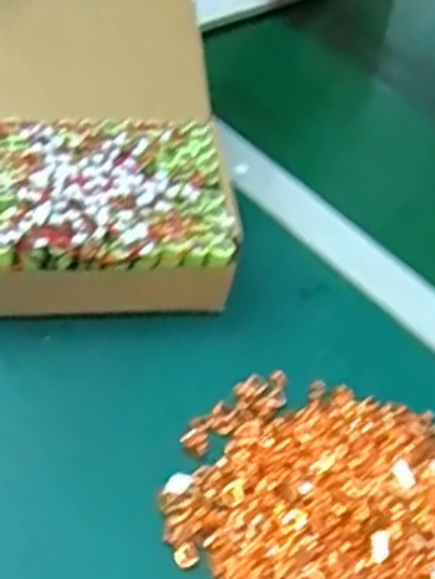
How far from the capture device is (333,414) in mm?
473

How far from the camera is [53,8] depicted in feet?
2.02

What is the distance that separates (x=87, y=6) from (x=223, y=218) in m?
0.22

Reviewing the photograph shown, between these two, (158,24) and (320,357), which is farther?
(158,24)

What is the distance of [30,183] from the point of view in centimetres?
50.9

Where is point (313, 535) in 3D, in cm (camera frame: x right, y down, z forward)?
(4.8, 12.4, 41.5)

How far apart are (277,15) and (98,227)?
445mm

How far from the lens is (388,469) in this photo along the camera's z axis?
43.8cm

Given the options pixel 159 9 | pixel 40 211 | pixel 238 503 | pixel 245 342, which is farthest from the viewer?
pixel 159 9

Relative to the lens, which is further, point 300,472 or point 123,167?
point 123,167

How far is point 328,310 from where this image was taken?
1.859 ft

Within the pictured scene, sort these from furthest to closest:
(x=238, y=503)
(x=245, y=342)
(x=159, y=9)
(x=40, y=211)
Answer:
(x=159, y=9), (x=245, y=342), (x=40, y=211), (x=238, y=503)

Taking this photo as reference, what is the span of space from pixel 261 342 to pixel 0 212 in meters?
0.18

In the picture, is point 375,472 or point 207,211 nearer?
point 375,472

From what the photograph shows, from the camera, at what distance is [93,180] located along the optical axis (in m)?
0.52

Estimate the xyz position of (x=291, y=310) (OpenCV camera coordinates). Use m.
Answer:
(0.048, 0.014, 0.557)

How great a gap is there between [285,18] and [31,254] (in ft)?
1.55

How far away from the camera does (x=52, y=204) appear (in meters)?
0.50

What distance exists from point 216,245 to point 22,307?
123 mm

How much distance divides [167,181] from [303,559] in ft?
0.81

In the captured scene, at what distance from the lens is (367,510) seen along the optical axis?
0.42 metres

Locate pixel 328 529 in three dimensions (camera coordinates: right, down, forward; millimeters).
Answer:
(56, 121, 416)

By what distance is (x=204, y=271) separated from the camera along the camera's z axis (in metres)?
0.51
